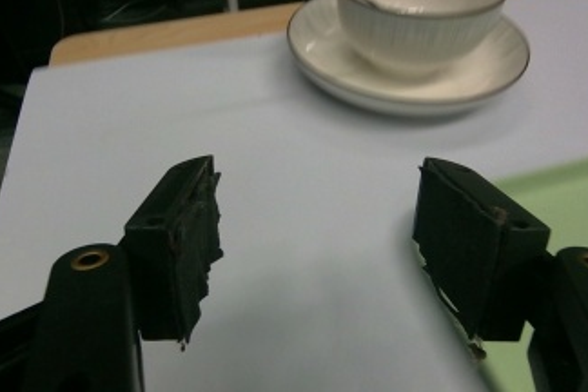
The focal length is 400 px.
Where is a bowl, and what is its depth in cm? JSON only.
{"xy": [427, 15], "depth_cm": 24.0}
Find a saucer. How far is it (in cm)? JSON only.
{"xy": [467, 78], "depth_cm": 29.8}
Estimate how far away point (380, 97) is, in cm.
25.3
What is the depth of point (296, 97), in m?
0.304
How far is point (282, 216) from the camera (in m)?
0.228
